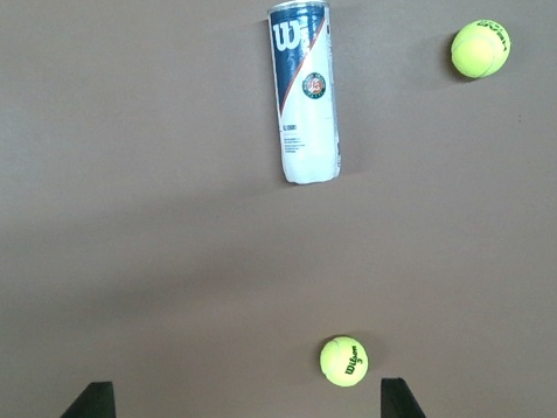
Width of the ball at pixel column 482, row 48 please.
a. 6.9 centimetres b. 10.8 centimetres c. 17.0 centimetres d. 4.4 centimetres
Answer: a.
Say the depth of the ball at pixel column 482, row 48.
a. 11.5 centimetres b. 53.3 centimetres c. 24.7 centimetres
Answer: b.
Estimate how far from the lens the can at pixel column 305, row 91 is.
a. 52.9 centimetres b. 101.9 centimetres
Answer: a.
